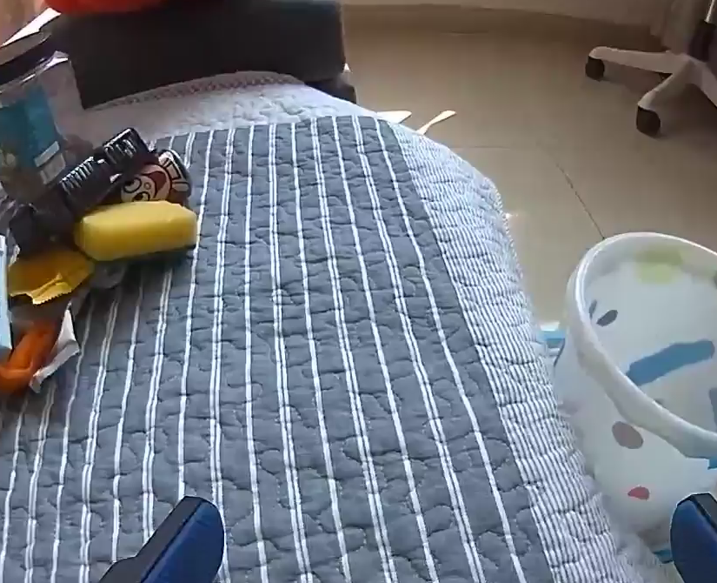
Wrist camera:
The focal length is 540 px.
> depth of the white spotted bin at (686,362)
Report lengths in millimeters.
399 millimeters or so.
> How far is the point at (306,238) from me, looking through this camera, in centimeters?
About 42.0 centimeters from the camera.
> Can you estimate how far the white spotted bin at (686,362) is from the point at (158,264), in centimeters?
Around 45.1 centimeters, point to point.
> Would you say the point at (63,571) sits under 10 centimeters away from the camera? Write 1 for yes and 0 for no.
0
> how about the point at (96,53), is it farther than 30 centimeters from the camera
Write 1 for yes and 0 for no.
1
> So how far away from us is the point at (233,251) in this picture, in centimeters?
It's 41.7 centimeters away.
